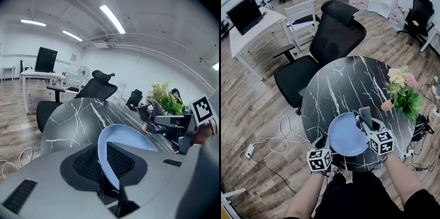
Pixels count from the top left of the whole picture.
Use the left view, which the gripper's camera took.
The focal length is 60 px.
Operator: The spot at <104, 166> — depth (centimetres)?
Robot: Depth: 12.2 cm.
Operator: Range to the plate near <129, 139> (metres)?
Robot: The plate near <129, 139> sits about 0.256 m away.
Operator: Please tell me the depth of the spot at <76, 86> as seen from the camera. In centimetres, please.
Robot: I'd say 149.6 cm.
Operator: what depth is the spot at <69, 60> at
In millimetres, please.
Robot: Maybe 3401 mm.
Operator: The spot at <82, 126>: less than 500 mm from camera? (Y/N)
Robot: Y
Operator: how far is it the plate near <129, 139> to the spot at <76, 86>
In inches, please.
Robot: Looks like 67.2 in.
